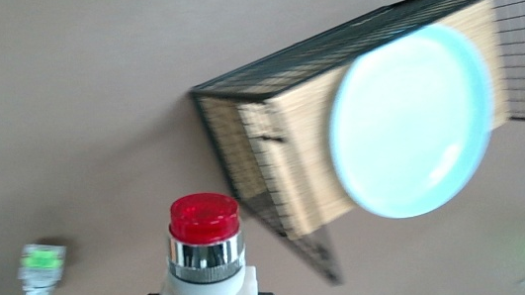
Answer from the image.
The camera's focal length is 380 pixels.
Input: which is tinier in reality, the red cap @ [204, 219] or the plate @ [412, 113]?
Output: red cap
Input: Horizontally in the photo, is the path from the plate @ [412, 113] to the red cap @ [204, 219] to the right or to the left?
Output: left
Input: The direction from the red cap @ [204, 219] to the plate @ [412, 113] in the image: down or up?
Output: up
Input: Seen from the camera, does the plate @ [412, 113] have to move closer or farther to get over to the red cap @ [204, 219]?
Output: closer
